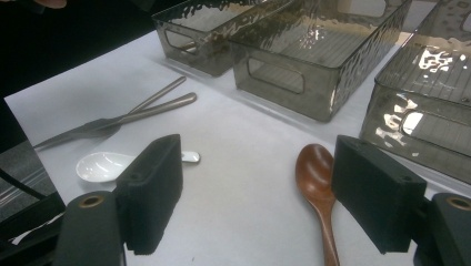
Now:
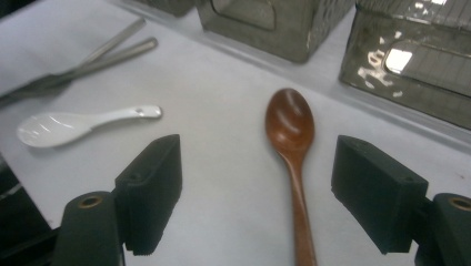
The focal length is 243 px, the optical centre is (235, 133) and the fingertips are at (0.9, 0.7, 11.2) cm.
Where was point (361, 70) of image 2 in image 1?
[380, 131]
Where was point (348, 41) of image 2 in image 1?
[368, 107]
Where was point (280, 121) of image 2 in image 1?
[309, 172]
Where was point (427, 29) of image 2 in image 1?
[436, 103]
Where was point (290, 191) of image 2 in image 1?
[321, 238]
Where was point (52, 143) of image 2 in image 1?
[103, 179]
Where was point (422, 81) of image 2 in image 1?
[437, 144]
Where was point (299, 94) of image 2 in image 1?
[326, 150]
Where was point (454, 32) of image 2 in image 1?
[461, 107]
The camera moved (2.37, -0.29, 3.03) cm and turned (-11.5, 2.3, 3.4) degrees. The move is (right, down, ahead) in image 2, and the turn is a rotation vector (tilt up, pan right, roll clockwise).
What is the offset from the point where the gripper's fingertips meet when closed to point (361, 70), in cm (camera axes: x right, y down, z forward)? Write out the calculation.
In image 1: (380, 131)
Lens distortion: small
Without the rotation = (380, 131) rotated by (11.5, -2.3, -3.4) degrees = (369, 74)
Disparity in x = 369 - 361 = 8 px, too small to triangulate
Depth by eye ≈ 21.4 cm
Right of the camera = (x - centre x) · depth / focal length = (361 - 235) · 21.4 / 243 = 11.1 cm
Down from the camera = (y - centre y) · depth / focal length = (70 - 133) · 21.4 / 243 = -5.5 cm
From the fingertips = (right, down, depth) - fingertips = (11.1, -5.5, 21.4) - (0.9, 0.7, 11.2) = (10.2, -6.2, 10.2) cm
Between the fingers? no
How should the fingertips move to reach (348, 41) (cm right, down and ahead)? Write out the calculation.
In image 1: (368, 107)
Lens distortion: small
Without the rotation = (368, 107) rotated by (11.5, -2.3, -3.4) degrees = (358, 49)
Disparity in x = 358 - 348 = 10 px
Pixels from centre = 358 - 235 = 123 px
Depth = (focal length · move right - pixels from centre · move ahead) / disparity = (243 · 2.37 - 123 · 3.03) / 10 = (575.91 - 372.69) / 10 = 203.22 / 10 = 20.3 cm
Right of the camera = (x - centre x) · depth / focal length = (348 - 235) · 20.3 / 243 = 9.4 cm
Down from the camera = (y - centre y) · depth / focal length = (41 - 133) · 20.3 / 243 = -7.7 cm
From the fingertips = (right, down, depth) - fingertips = (9.4, -7.7, 20.3) - (0.9, 0.7, 11.2) = (8.5, -8.4, 9.1) cm
Between the fingers? no
